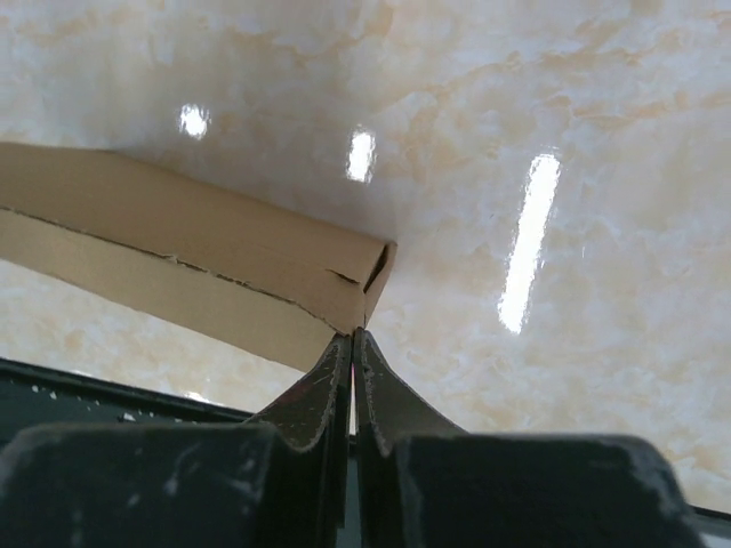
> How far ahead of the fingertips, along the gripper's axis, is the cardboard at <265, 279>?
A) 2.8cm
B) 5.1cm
A
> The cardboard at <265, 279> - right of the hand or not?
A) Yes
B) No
B
